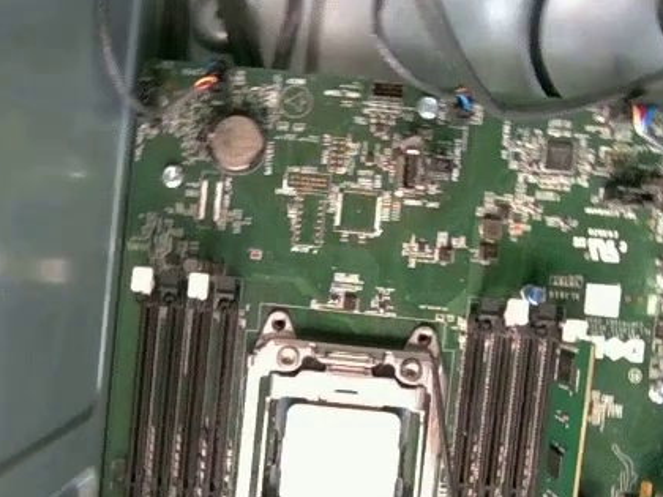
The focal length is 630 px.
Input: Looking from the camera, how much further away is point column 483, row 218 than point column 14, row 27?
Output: about 8.9 cm
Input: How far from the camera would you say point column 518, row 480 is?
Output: about 23.5 cm
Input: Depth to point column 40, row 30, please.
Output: about 16.5 cm
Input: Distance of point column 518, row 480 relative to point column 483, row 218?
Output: about 10.0 cm
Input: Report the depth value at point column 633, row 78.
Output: about 25.9 cm
